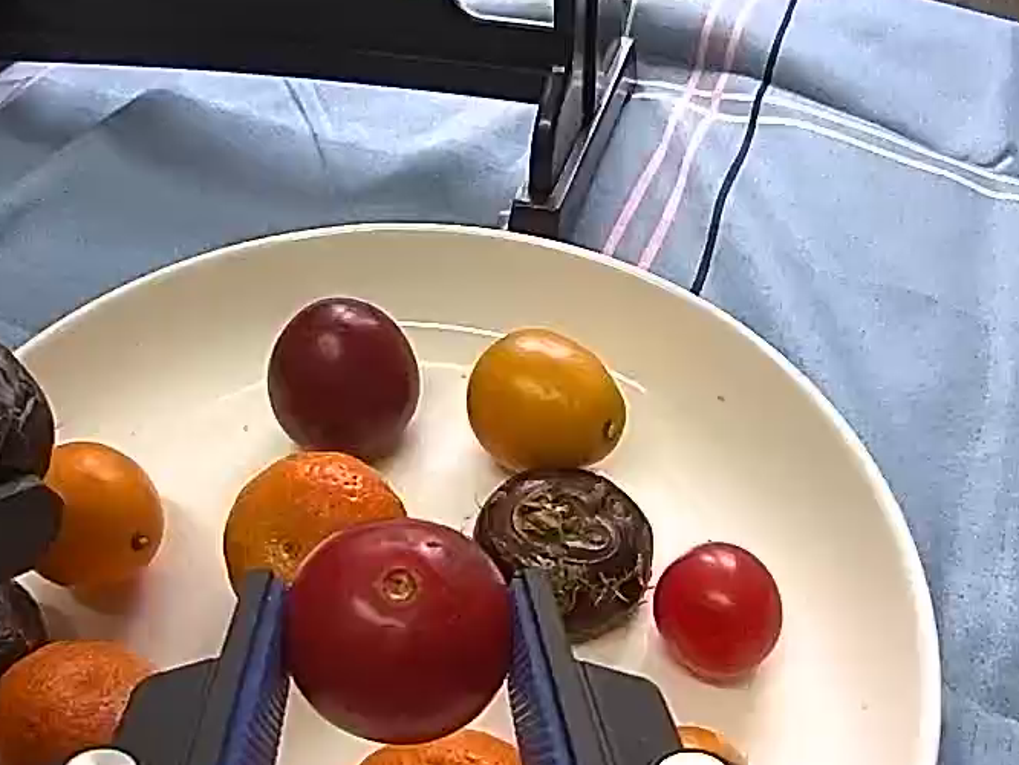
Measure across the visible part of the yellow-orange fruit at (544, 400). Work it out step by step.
Physical size ≈ 4.0 cm
Opposite edges: (467, 400), (625, 400)
Apparent size = 625 - 467 = 158 px
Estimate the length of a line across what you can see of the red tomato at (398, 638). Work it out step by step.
Physical size ≈ 3.0 cm
Opposite edges: (398, 514), (398, 745)
Apparent size = 745 - 514 = 231 px
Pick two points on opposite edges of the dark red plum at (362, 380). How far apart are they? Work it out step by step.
Physical size ≈ 4.0 cm
Opposite edges: (268, 361), (420, 392)
Apparent size = √((420 - 268)² + (392 - 361)²) = 155 px
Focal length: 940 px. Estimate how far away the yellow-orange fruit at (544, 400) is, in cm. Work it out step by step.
Distance from the camera = focal length · physical size / apparent size = 940 · 4.0 / 158 = 23.8 cm
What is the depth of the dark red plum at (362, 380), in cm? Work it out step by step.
Distance from the camera = focal length · physical size / apparent size = 940 · 4.0 / 155 = 24.3 cm
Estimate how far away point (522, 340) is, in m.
0.239
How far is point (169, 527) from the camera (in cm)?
24.8
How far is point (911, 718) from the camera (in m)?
0.163
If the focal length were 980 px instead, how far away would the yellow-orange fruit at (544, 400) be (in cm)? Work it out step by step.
Distance from the camera = focal length · physical size / apparent size = 980 · 4.0 / 158 = 24.8 cm
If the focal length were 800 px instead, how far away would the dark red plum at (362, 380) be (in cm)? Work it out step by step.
Distance from the camera = focal length · physical size / apparent size = 800 · 4.0 / 155 = 20.6 cm
